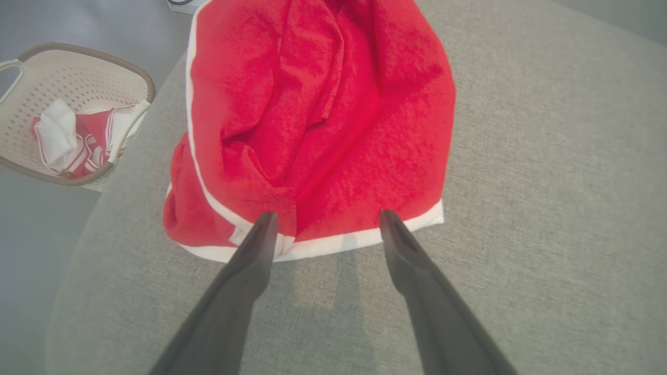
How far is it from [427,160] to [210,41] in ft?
0.488

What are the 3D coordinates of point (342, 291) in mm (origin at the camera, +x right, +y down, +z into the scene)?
(6, 55, 154)

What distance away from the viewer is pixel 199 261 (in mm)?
158

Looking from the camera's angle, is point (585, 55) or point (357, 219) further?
point (585, 55)

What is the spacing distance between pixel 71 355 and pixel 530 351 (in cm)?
29.1

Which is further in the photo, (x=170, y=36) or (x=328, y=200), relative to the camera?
(x=170, y=36)

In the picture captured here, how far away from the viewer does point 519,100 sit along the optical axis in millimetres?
196

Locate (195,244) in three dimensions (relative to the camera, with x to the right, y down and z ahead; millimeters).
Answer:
(-79, 25, 146)

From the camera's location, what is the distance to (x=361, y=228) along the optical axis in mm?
155

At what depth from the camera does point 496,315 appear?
15.3 centimetres

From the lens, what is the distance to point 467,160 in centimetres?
17.8

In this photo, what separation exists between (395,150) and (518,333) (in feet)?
0.438

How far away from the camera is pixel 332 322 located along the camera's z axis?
0.151 metres

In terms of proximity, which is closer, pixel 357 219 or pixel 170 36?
pixel 357 219

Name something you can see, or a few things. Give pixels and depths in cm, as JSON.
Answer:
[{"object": "perforated basket", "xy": [67, 78], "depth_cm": 48.8}]

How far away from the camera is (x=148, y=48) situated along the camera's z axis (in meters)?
0.665

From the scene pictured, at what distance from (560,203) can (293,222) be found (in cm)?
18.3

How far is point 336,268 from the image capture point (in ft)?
0.516
